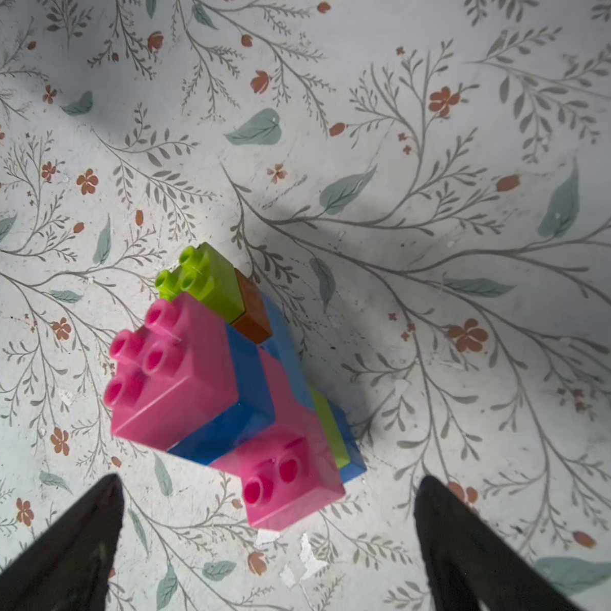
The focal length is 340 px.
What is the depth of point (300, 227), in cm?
18.7
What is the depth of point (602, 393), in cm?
14.9
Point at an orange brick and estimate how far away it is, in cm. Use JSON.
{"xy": [250, 323], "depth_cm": 14.7}
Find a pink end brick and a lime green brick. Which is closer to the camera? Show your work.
Pink end brick: at (172, 387), depth ≈ 8.8 cm
Lime green brick: at (202, 274), depth ≈ 14.1 cm
Comparison: 8.8 < 14.1
Closer: pink end brick
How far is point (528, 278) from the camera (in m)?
0.156
